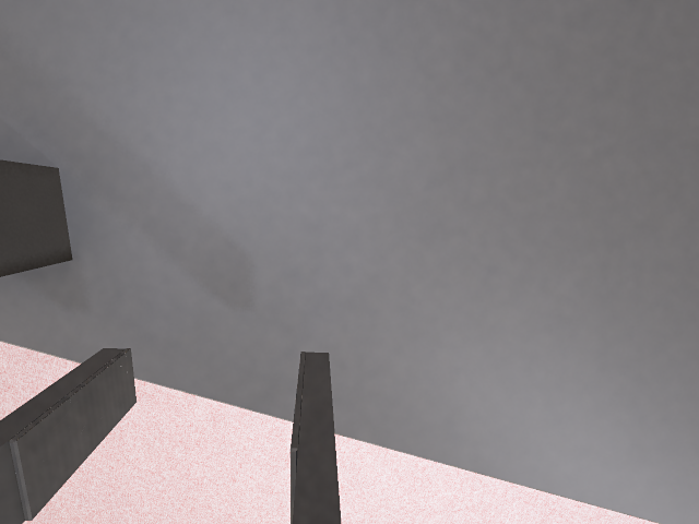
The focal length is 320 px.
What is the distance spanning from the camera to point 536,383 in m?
0.13

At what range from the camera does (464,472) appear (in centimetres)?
98.1

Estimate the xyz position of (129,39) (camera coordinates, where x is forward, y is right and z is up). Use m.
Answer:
(0.094, -0.071, 0.071)

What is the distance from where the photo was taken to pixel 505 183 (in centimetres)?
11.8

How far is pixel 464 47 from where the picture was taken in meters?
0.11

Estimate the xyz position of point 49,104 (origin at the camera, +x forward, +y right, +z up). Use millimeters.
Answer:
(94, -100, 53)

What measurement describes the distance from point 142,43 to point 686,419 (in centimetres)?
23.9

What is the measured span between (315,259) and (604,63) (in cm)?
11.1

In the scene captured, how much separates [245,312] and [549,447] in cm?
13.1

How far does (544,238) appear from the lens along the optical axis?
0.12m

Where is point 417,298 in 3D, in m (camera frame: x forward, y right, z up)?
(0.121, 0.023, -0.013)

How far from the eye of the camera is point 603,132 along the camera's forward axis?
0.12 meters

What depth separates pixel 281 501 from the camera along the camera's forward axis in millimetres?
933

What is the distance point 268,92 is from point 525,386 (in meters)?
0.14

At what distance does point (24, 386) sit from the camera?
30.62 inches

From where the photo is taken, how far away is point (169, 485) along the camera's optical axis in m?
0.88
